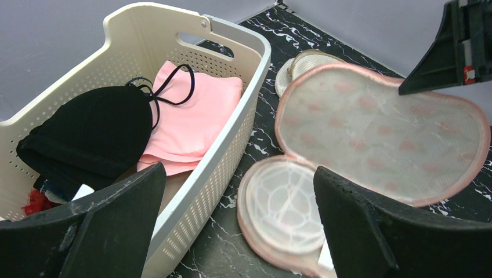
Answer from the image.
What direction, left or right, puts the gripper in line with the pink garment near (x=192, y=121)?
left
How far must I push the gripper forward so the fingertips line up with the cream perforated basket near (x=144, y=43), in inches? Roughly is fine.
13 inches
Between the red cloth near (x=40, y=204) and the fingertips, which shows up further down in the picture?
the red cloth near (x=40, y=204)
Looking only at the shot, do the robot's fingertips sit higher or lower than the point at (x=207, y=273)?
higher
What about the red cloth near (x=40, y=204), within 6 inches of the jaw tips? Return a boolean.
false
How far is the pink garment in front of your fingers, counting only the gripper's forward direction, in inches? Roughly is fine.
6 inches
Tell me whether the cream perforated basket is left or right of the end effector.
left
